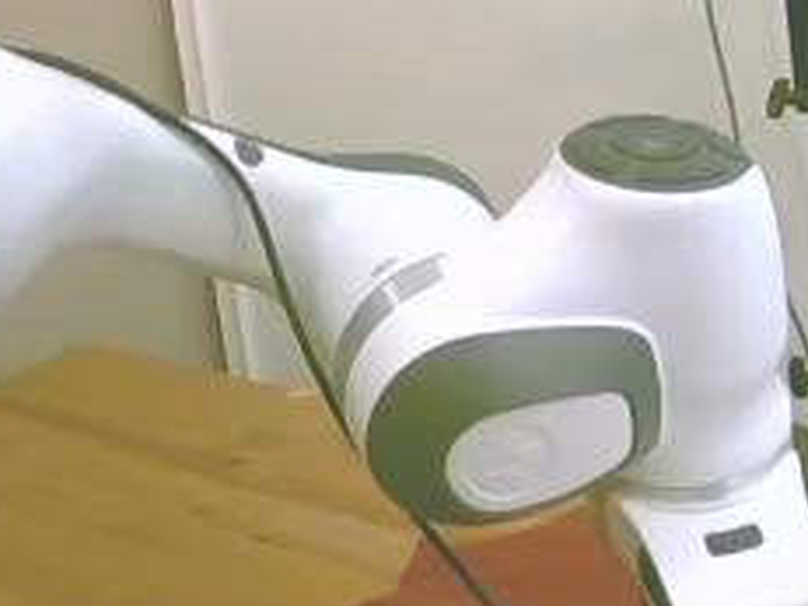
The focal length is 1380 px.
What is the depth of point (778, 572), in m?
0.51
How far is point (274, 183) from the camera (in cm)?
56.2
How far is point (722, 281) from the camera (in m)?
0.49
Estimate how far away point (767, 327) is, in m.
0.51
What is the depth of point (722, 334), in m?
0.50
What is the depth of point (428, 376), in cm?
48.0
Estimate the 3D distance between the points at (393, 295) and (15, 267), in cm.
15.3
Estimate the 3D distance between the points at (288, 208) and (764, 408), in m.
0.20
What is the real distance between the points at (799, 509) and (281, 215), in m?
0.23
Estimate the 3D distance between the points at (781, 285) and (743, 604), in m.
0.12
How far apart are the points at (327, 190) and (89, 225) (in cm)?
10.9
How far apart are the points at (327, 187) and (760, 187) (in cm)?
17.3
